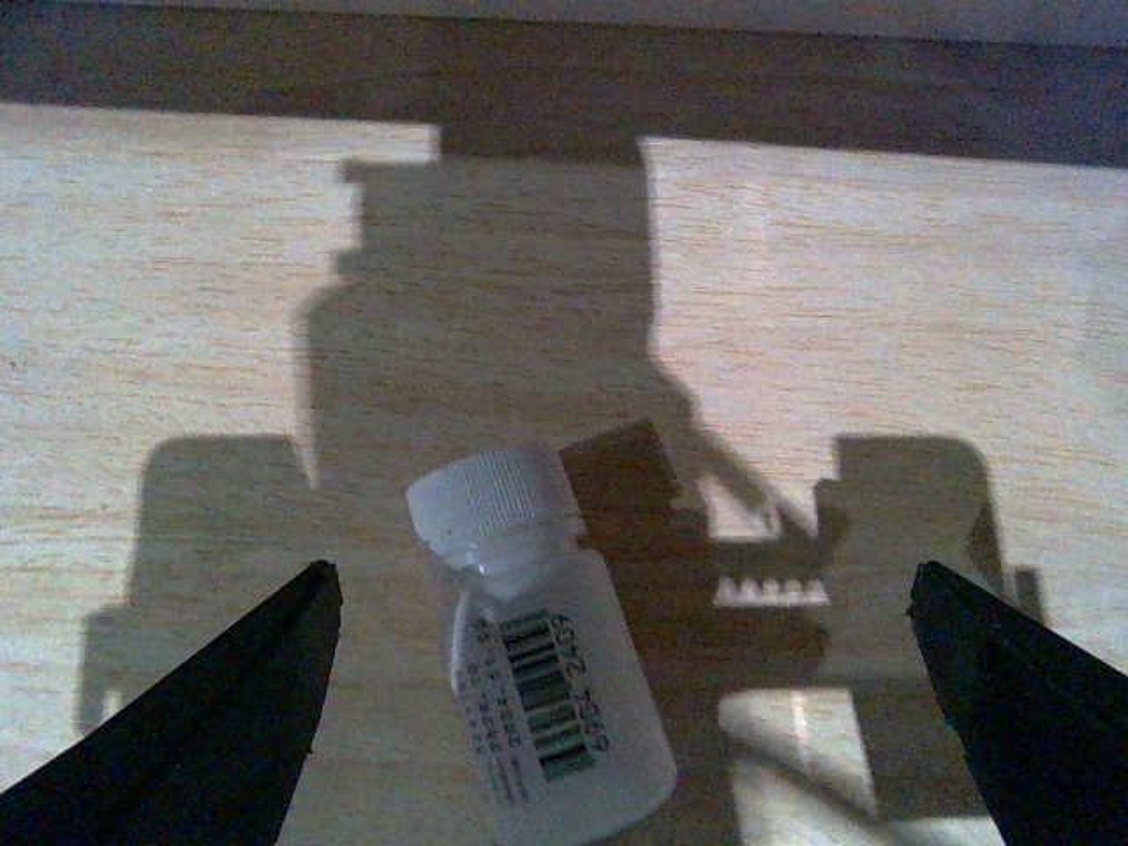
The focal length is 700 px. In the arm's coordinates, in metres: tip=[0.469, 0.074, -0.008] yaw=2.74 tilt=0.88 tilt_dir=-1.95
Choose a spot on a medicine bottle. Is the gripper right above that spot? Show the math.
Medicine bottle: at (538, 670)
Where the gripper would land: (618, 592)
Error right in the image ≈ -0.011 m
Error up in the image ≈ -0.011 m
Image right, in the arm's axes = (cos(yaw), sin(yaw)) = (cos(2.74), sin(2.74)) = (-0.920, 0.391)
Image up, in the arm's axes = (-sin(yaw), cos(yaw)) = (-0.391, -0.920)
Move = error right * image right + error up * image up = -0.011 * (-0.920, 0.391) + (-0.011) * (-0.391, -0.920) = (0.014, 0.006) m
New position = tip + move = (0.469, 0.074) + (0.014, 0.006) = (0.483, 0.080) m
Length of the move = sqrt(0.014^2 + 0.006^2) = 0.015 m
Lined up (within 0.02 m)? 0.015 < 0.02, so yes
